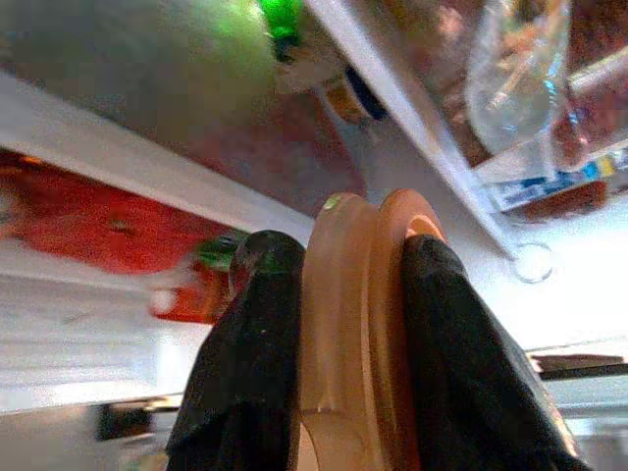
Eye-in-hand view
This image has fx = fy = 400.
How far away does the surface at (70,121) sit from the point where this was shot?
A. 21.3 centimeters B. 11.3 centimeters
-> A. 21.3 centimeters
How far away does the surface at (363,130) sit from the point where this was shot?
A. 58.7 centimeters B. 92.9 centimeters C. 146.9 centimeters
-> A. 58.7 centimeters
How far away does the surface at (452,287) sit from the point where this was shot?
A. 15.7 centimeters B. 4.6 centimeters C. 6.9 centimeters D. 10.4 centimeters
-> C. 6.9 centimeters
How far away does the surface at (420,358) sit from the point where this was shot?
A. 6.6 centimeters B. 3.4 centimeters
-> A. 6.6 centimeters
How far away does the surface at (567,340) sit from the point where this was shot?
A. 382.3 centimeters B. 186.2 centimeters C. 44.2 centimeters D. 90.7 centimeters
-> C. 44.2 centimeters
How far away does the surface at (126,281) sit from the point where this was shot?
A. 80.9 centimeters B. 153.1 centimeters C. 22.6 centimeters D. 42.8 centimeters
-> D. 42.8 centimeters
